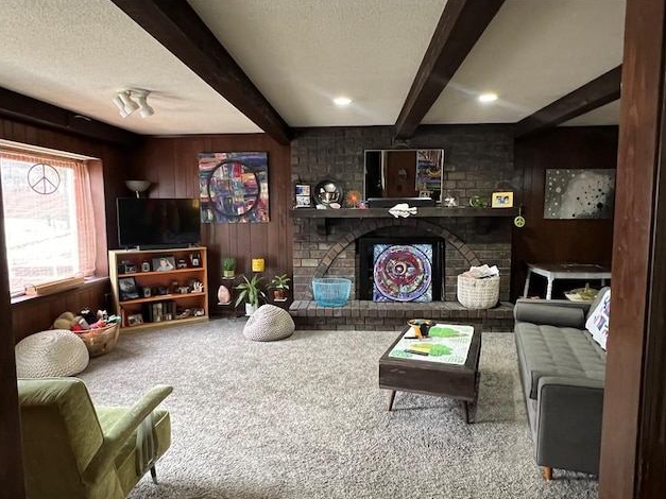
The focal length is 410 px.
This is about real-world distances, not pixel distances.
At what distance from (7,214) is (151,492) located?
2846 millimetres

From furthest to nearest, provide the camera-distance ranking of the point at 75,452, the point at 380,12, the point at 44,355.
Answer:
the point at 44,355
the point at 380,12
the point at 75,452

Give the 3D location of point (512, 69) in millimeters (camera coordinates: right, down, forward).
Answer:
(1175, -1179, 2688)

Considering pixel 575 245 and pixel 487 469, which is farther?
pixel 575 245

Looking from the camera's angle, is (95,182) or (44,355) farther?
(95,182)

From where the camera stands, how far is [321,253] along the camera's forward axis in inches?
190

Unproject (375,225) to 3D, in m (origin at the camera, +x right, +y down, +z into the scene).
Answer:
(0.49, -0.27, 4.70)

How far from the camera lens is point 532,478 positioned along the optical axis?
6.69 ft

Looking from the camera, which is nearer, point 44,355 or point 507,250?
point 44,355

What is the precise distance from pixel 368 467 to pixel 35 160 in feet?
12.9

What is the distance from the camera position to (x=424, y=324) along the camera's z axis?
10.2 ft

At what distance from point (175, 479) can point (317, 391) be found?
1169 millimetres

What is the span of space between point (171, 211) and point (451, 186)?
10.5ft

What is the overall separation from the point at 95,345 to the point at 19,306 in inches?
26.8

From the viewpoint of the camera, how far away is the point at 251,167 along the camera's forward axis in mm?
4897

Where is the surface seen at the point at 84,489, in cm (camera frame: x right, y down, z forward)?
(-87, 84, 141)

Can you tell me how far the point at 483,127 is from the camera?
4562mm

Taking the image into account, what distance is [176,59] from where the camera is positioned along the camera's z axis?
242 cm

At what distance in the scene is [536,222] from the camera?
4.79 metres

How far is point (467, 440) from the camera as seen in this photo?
7.79 ft

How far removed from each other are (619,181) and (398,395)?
7.38ft

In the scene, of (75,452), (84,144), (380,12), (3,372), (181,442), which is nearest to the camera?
(3,372)

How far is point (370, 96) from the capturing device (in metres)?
3.29
